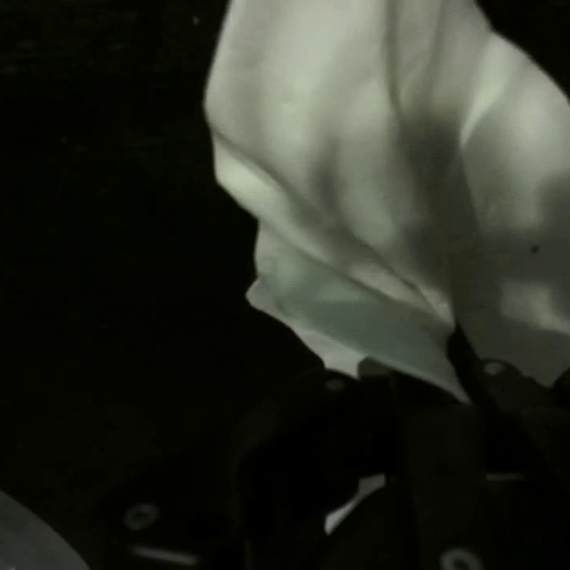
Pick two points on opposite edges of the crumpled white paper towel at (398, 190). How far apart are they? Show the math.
True size ≈ 9.8 cm
Endpoints: (271, 316), (531, 59)
Apparent size = √((531 - 271)² + (316 - 59)²) = 366 px
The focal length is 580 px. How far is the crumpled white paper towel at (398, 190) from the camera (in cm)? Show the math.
Depth = focal length × true size / apparent size = 580 × 9.8 / 366 = 15.5 cm
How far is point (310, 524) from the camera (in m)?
0.12
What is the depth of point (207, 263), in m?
0.18
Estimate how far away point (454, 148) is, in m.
0.15
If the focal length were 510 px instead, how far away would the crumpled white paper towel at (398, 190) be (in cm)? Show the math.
Depth = focal length × true size / apparent size = 510 × 9.8 / 366 = 13.7 cm
